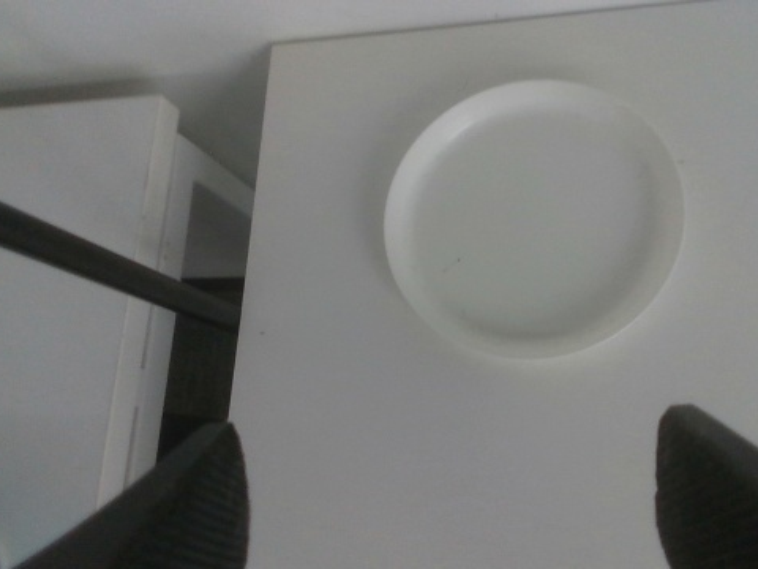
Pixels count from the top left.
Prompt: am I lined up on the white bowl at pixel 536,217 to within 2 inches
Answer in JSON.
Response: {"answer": false}

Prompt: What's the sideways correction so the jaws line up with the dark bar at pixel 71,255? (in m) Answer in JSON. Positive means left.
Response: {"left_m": 0.177}

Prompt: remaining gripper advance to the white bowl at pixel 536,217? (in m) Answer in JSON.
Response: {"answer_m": 0.343}

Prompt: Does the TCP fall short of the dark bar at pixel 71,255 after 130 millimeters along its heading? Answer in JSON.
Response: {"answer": true}

